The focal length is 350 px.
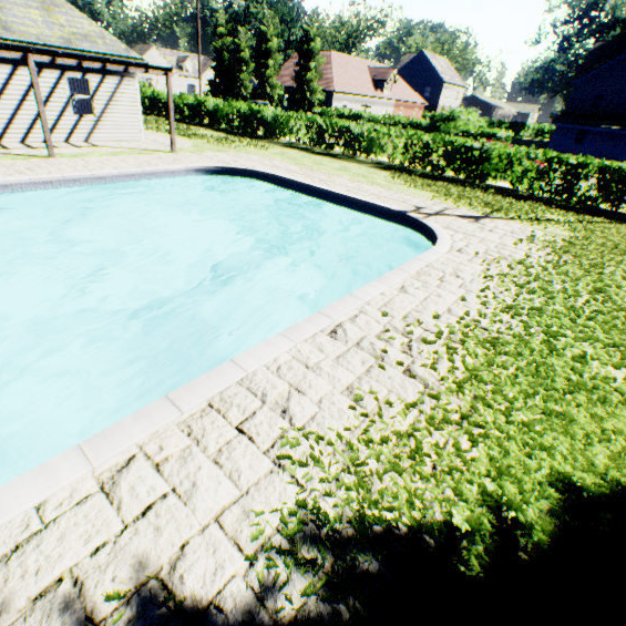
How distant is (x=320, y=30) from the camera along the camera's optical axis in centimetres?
3613

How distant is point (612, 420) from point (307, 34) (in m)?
44.6

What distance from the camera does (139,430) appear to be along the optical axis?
3.20 m

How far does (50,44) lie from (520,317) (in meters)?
18.1

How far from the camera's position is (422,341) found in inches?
199

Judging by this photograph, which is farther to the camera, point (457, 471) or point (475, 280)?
point (475, 280)

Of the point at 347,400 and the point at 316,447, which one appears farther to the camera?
the point at 347,400

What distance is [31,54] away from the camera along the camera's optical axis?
10.3 meters

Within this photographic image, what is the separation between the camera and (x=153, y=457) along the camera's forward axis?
10.0 ft

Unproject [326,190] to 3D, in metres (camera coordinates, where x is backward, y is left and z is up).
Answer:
(-12.23, -0.44, 4.30)

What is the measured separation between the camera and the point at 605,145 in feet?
131

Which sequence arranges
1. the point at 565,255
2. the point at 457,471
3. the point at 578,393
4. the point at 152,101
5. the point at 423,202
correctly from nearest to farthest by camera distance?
the point at 457,471 < the point at 578,393 < the point at 565,255 < the point at 423,202 < the point at 152,101

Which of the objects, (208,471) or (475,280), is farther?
(475,280)

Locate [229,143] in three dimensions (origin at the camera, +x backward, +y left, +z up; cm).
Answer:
(-1931, 469, 953)

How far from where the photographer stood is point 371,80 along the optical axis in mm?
47616

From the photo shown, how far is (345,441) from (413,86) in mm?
74951

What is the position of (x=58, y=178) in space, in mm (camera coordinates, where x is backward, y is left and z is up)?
(-9976, 7544, 3968)

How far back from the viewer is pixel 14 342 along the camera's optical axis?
24.6 feet

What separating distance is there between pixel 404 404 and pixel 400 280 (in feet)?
10.6

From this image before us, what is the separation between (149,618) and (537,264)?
9.01 metres

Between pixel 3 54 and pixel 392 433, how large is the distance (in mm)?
14850

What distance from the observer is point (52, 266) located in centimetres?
1069

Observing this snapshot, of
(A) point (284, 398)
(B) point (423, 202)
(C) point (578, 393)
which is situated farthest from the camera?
(B) point (423, 202)
